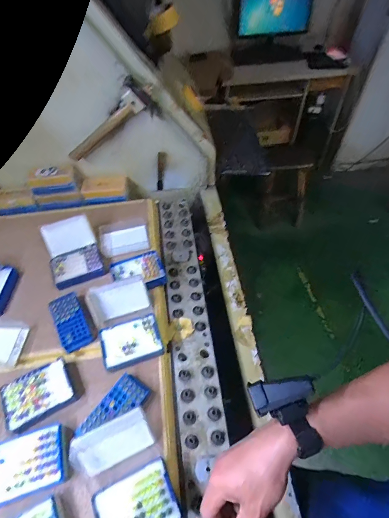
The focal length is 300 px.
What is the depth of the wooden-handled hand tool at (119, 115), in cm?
76.1
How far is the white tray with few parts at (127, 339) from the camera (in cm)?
56.3
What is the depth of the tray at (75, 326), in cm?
59.3
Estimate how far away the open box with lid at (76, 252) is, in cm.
67.8
